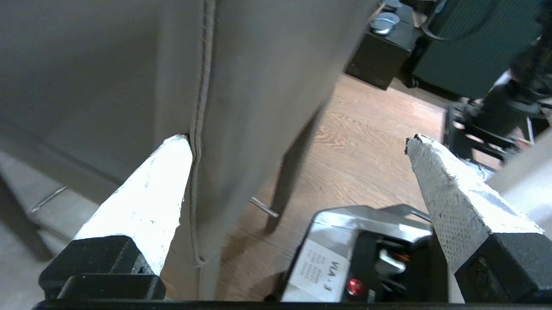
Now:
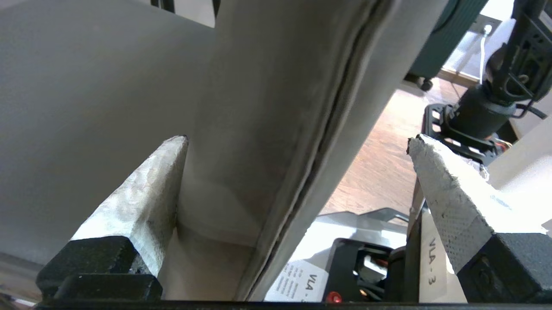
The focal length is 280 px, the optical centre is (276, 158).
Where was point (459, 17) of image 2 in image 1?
[518, 34]
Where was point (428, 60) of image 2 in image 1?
[478, 76]
